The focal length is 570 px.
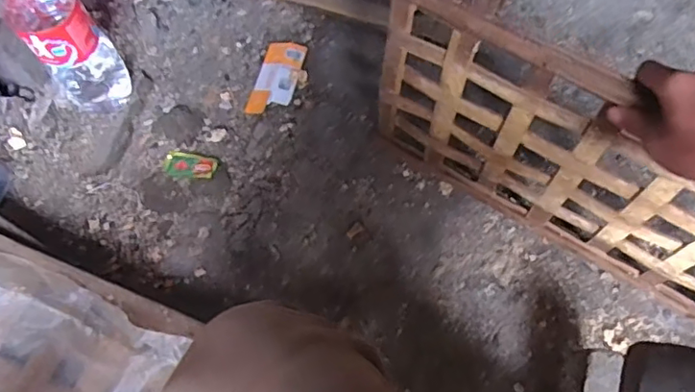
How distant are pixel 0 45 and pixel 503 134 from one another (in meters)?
0.687

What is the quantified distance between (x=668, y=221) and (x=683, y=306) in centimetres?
19.2

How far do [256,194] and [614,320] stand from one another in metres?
0.509

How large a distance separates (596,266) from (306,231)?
395 mm

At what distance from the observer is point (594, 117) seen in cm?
54.9

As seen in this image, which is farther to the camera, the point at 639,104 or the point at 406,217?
the point at 406,217

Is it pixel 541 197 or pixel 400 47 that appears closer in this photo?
pixel 400 47

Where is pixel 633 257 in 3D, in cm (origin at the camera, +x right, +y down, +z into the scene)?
(35.1, 7.6, 70.5)

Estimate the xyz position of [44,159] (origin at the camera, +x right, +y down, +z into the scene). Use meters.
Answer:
(-0.448, -0.055, 0.850)

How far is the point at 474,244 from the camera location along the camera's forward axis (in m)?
0.799

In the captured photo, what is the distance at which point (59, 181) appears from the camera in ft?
2.730

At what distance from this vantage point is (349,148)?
849 mm

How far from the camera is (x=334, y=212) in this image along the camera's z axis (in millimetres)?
807

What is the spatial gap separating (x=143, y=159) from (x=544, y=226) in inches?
22.79

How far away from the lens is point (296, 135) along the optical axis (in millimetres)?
866

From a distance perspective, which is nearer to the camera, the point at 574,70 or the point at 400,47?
the point at 574,70

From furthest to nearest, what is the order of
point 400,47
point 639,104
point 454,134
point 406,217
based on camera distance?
point 406,217 > point 454,134 > point 400,47 > point 639,104

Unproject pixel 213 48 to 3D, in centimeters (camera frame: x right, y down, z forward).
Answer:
(-21.8, -24.0, 93.6)

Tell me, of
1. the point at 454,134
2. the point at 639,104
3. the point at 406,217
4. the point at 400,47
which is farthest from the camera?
the point at 406,217

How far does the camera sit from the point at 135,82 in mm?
887

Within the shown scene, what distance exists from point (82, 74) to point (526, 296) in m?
0.712

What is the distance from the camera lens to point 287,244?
786 mm

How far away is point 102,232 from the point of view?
31.57 inches
